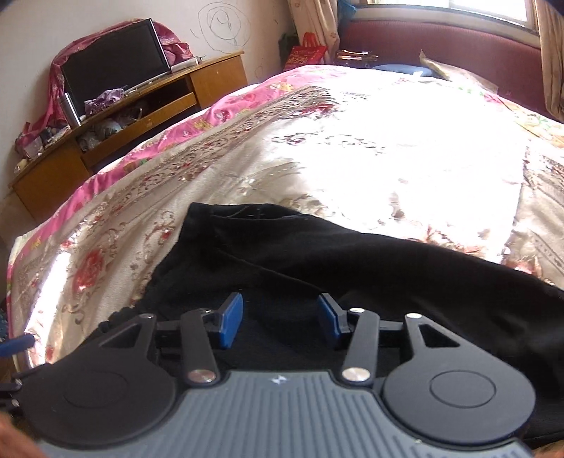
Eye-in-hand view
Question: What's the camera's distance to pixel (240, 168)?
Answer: 41.4 centimeters.

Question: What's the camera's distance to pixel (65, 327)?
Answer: 27.8 centimeters.

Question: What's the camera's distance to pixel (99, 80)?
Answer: 97.5 centimeters.

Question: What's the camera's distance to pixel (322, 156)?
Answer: 40.8 centimeters.

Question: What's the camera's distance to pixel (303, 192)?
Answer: 34.8 centimeters.

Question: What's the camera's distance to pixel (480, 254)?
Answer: 23.2 centimeters.

